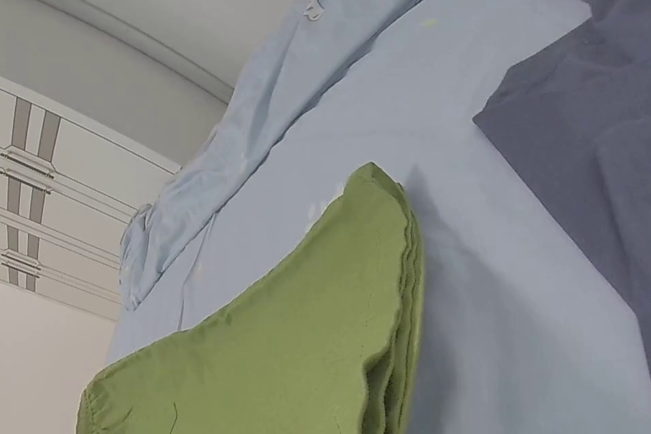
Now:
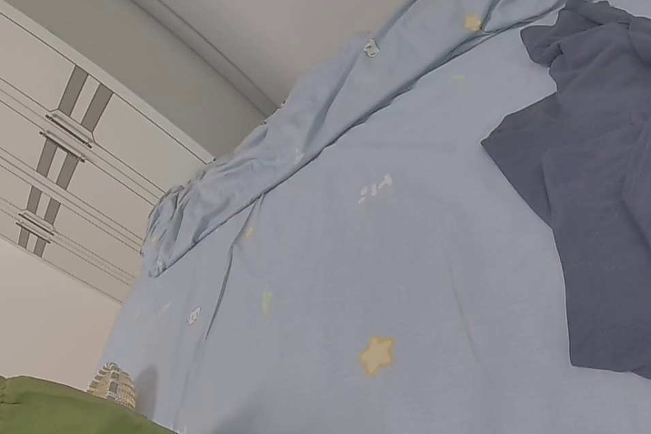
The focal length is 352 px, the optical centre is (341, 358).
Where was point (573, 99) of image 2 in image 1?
[628, 27]
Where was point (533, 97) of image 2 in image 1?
[550, 34]
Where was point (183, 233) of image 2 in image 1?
[149, 264]
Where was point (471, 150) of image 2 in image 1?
[459, 133]
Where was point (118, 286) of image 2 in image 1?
[116, 309]
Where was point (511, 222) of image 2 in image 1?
[547, 287]
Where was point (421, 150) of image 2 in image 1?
[384, 139]
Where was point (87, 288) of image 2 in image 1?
[86, 315]
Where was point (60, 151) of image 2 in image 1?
[25, 187]
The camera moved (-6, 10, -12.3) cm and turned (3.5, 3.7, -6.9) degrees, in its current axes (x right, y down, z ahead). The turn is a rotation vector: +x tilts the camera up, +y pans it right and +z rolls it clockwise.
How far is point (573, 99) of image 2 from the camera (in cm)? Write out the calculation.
Same point in image 1: (628, 27)
Lens distortion: too large to triangulate
Depth ≈ 24.4 cm
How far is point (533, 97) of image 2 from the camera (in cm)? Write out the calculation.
Same point in image 1: (550, 34)
Lens distortion: too large to triangulate
Depth ≈ 30.3 cm
